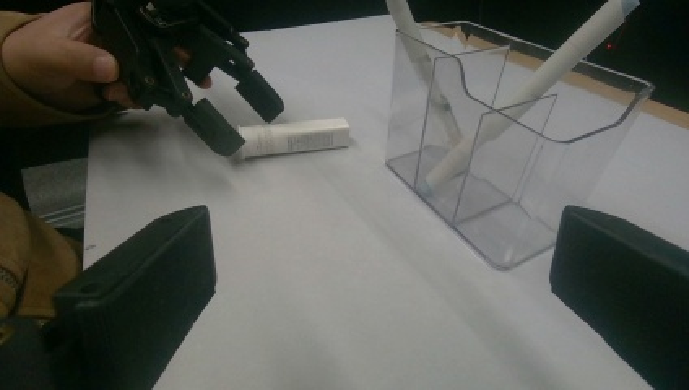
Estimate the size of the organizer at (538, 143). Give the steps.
Actual size ≈ 12.8 cm
Opposite edges: (390, 113), (595, 182)
Apparent size = √((595 - 390)² + (182 - 113)²) = 216 px
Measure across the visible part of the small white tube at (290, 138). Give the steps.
Actual size ≈ 2.2 cm
Opposite edges: (289, 123), (292, 151)
Apparent size = √((292 - 289)² + (151 - 123)²) = 28 px
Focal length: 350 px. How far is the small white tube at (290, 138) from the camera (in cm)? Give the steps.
Depth = focal length × actual size / apparent size = 350 × 2.2 / 28 = 27.5 cm
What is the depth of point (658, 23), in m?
1.48
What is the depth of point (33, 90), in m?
0.27
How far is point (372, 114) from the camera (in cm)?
34.9
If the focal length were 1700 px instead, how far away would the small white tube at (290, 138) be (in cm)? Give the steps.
Depth = focal length × actual size / apparent size = 1700 × 2.2 / 28 = 133.6 cm
